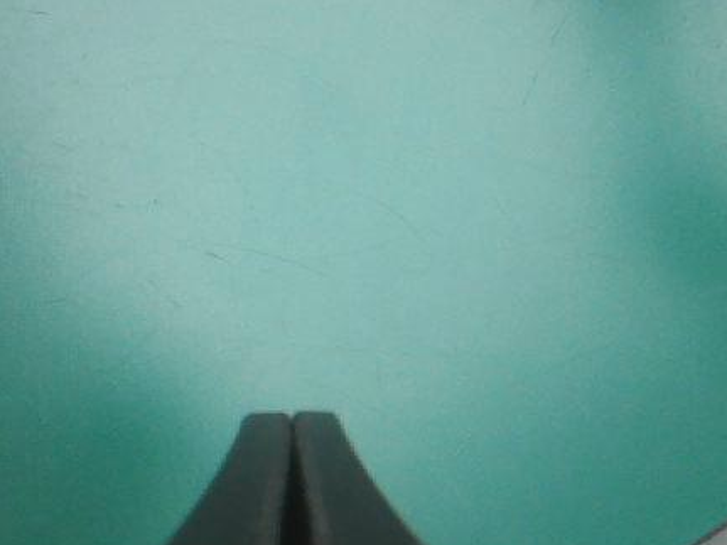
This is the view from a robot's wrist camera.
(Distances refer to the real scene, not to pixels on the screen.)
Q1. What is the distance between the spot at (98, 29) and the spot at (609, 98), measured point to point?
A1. 23.0 centimetres

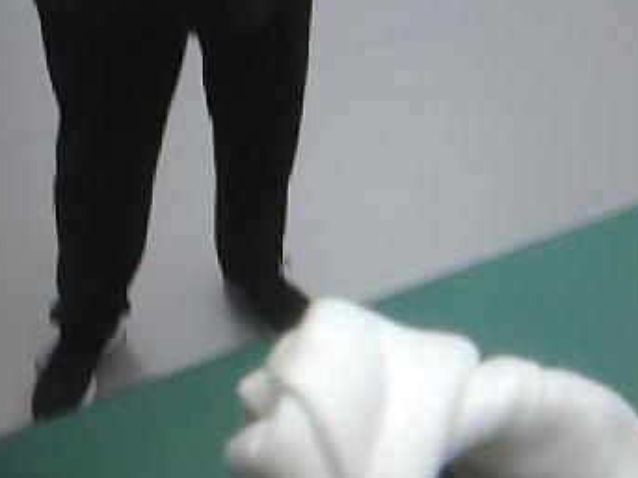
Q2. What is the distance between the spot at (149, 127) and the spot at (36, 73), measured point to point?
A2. 134.4 centimetres

